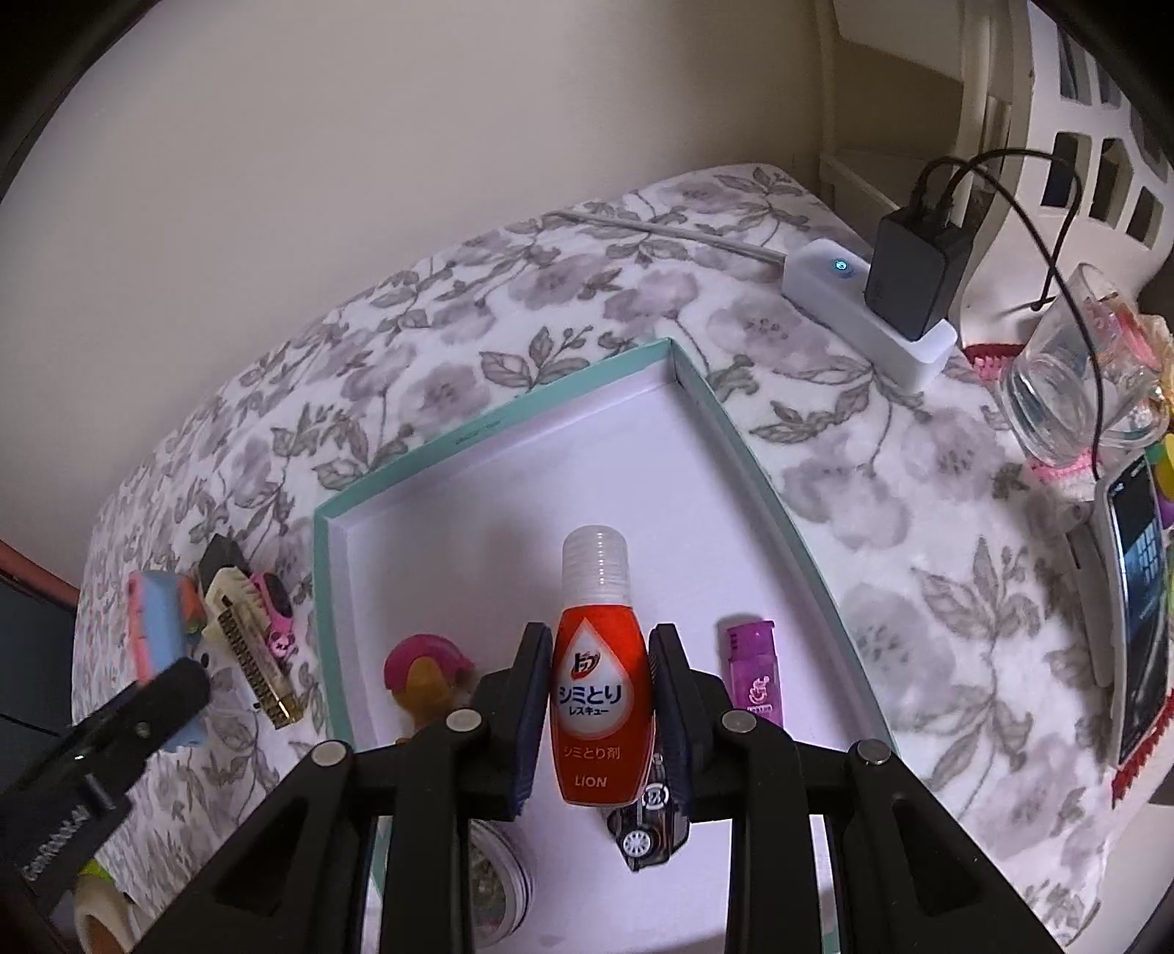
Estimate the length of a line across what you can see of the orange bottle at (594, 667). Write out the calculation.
Actual size ~ 2.4 cm
Edge pixels: (553, 667), (648, 667)
Size in the image = 648 - 553 = 95 px
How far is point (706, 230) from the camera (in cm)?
29.9
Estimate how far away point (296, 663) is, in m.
0.232
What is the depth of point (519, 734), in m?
0.076
